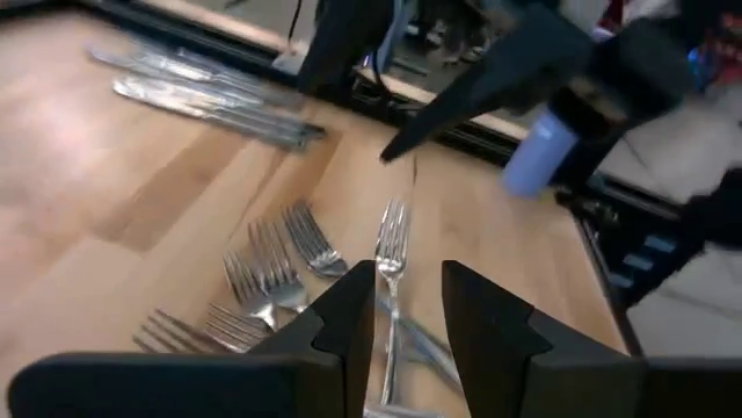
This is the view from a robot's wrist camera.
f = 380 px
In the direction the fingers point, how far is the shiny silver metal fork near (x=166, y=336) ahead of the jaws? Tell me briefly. 9.0 centimeters forward.
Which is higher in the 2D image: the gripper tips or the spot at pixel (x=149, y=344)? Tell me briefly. The gripper tips are higher in the 2D image.
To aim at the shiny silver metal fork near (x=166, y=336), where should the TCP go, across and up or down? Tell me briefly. Just 13.6 centimeters left and 9.2 centimeters down.
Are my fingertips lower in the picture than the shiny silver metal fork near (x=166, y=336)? No.
